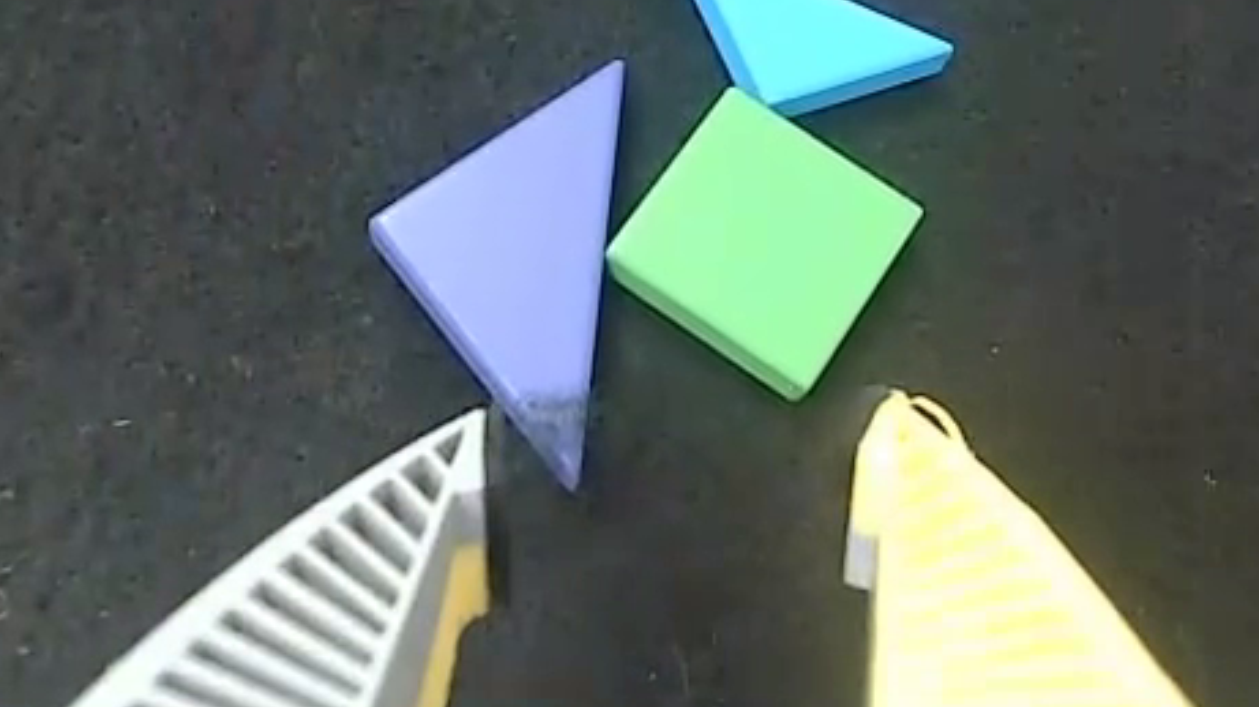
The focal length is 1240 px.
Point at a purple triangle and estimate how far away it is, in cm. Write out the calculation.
Position in the image: (520, 252)
Opposite edges: (380, 252), (603, 276)
Span in the image = sqrt((603 - 380)^2 + (276 - 252)^2) = 224 px
Physical span ≈ 3.2 cm
Depth = focal length * physical span / span in the image = 1240 * 3.2 / 224 = 17.7 cm
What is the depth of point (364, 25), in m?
0.20
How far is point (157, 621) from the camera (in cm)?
16.3
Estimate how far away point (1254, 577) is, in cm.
17.6
